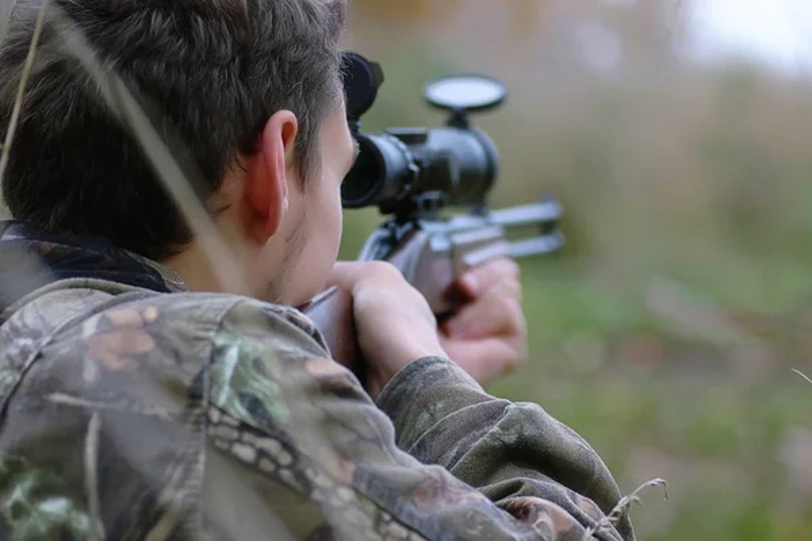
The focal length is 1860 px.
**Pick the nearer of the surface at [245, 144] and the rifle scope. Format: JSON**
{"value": "surface at [245, 144]"}

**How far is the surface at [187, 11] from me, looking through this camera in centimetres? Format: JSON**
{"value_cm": 110.8}

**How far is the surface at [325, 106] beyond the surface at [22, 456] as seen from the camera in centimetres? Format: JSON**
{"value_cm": 18.6}

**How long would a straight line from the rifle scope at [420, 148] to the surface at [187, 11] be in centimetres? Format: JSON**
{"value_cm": 43.7}

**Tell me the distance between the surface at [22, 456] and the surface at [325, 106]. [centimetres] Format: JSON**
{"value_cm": 31.8}

